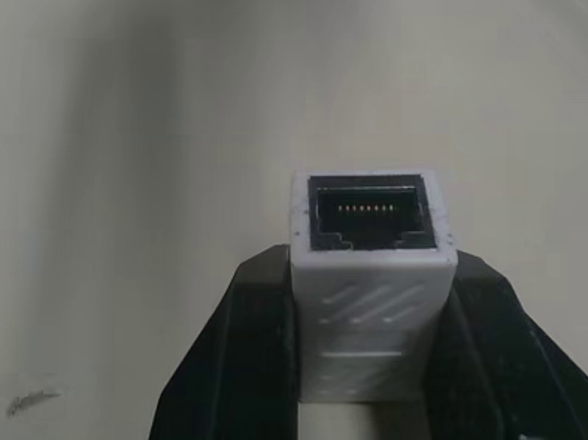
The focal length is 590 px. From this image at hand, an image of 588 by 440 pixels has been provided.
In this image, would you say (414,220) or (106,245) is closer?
(414,220)

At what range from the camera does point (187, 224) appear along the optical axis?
12.0 cm

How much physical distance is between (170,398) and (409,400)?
0.042m

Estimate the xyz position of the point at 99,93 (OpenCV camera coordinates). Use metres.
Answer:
(-0.048, -0.031, 0.145)

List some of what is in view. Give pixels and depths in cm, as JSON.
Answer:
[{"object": "white coupler", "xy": [370, 281], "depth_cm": 7.3}]

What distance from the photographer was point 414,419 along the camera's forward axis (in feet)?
0.305

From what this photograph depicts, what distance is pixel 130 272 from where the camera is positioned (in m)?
0.111

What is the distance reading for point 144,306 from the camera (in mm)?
107

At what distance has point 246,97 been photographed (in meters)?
0.148

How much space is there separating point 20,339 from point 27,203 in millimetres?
31

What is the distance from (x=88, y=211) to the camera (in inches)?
4.74

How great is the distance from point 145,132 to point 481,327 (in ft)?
0.313

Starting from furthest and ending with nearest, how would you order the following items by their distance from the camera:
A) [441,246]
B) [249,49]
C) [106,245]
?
[249,49] → [106,245] → [441,246]

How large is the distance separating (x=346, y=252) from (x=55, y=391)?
5.7 cm

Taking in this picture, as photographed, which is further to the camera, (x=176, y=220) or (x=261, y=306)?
(x=176, y=220)

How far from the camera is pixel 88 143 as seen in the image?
0.437 feet

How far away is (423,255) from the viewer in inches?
2.81

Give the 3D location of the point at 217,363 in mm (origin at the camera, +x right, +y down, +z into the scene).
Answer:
(-9, 16, 66)
